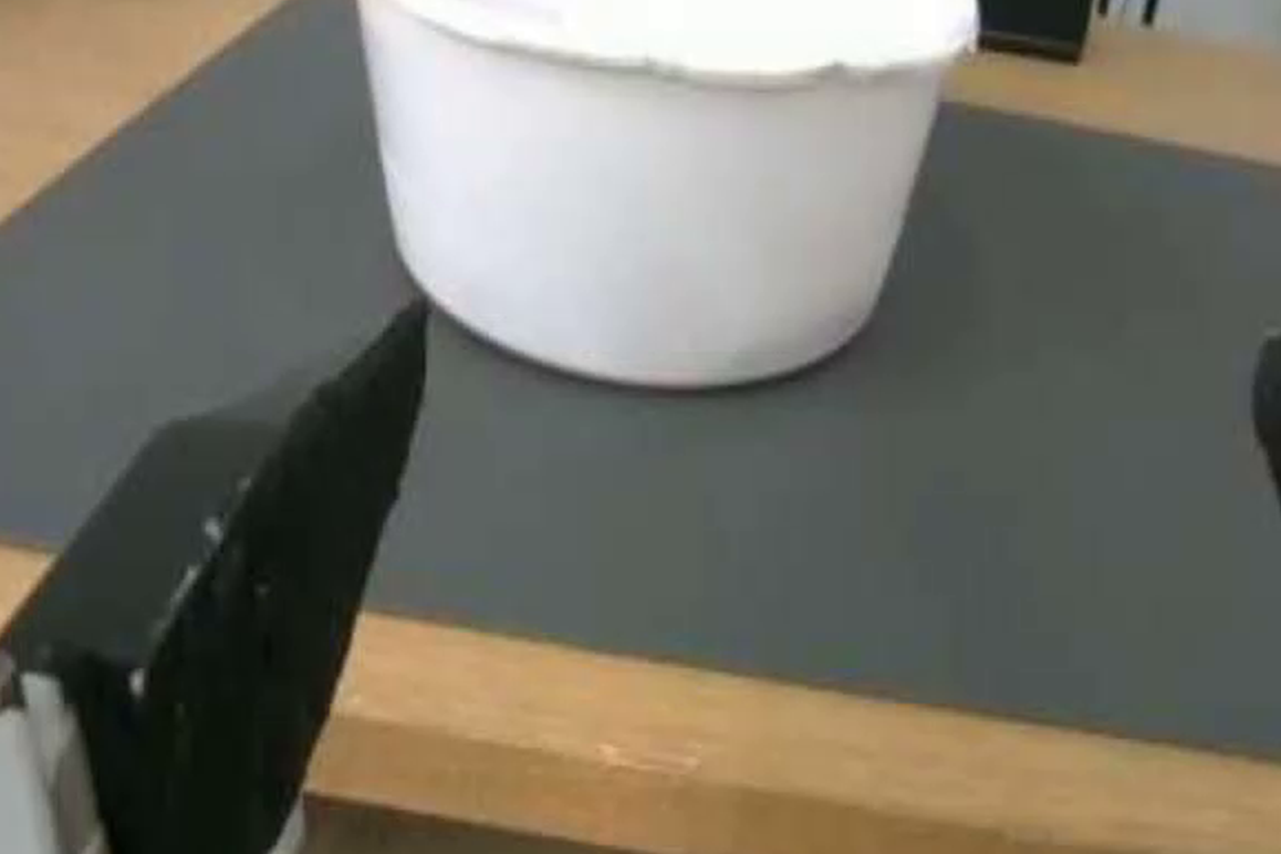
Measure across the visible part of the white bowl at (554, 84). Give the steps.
True size ≈ 18.8 cm
Opposite edges: (358, 13), (905, 213)
Size in the image = √((905 - 358)² + (213 - 13)²) = 582 px
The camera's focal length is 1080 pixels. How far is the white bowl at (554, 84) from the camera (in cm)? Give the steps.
Distance from the camera = focal length × true size / size in the image = 1080 × 18.8 / 582 = 34.9 cm
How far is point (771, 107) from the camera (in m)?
0.319
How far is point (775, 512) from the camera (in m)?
0.328
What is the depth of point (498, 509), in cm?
31.1
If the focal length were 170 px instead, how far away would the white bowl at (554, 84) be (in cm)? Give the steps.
Distance from the camera = focal length × true size / size in the image = 170 × 18.8 / 582 = 5.5 cm
